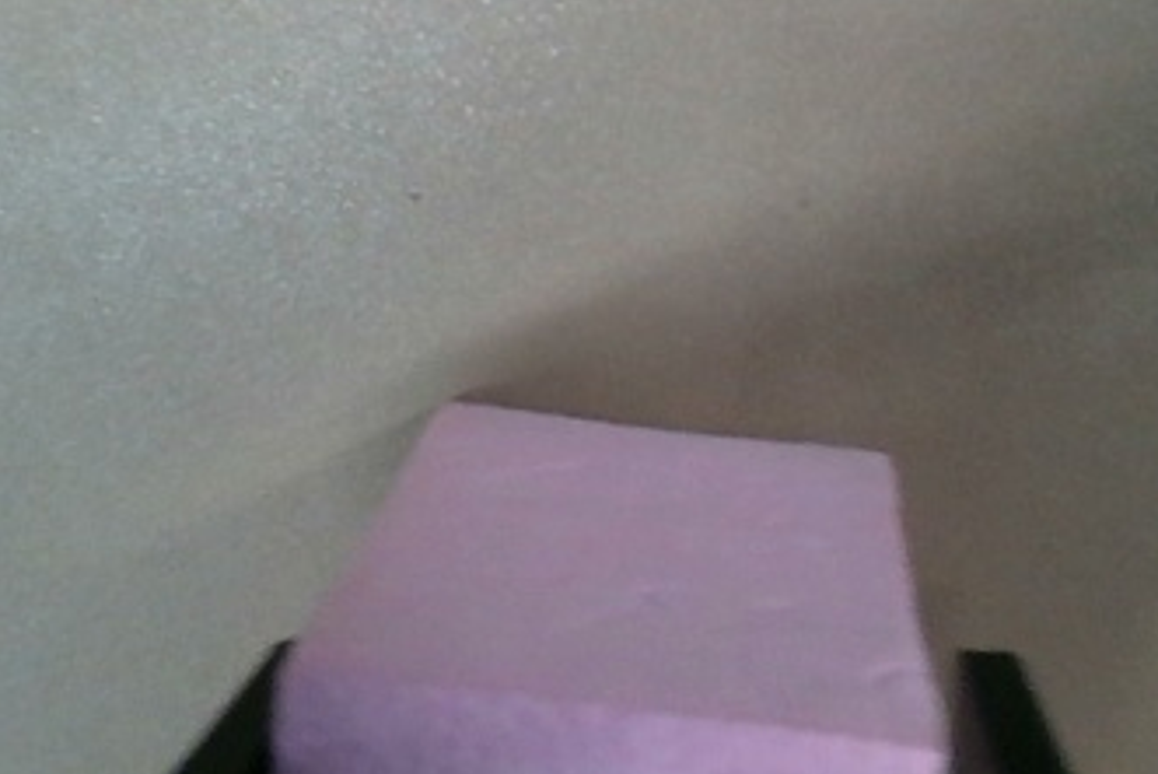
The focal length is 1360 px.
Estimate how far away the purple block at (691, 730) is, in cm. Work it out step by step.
Actual size ~ 5.9 cm
Opposite edges: (278, 730), (939, 730)
Size in the image = 939 - 278 = 661 px
Distance = focal length * actual size / size in the image = 1360 * 5.9 / 661 = 12.1 cm
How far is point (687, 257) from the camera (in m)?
0.174
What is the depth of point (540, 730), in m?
0.118
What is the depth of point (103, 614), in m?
0.191
